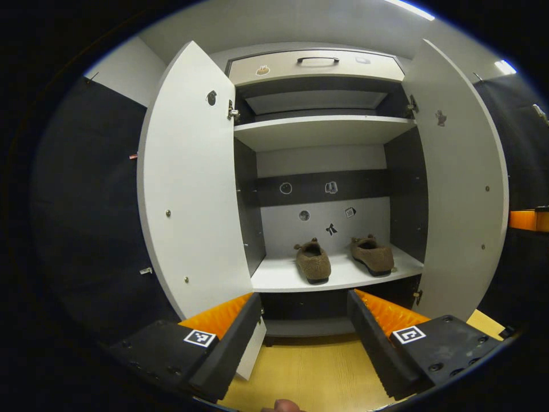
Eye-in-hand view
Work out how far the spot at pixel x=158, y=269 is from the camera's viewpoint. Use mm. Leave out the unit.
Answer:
167
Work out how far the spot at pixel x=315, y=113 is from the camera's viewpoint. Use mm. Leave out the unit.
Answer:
623
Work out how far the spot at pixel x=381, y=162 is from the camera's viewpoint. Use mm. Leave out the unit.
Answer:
604
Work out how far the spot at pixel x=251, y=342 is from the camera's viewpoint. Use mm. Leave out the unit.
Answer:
316
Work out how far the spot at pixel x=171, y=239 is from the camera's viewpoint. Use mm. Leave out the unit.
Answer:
194
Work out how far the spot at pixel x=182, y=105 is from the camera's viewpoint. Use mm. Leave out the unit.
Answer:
208
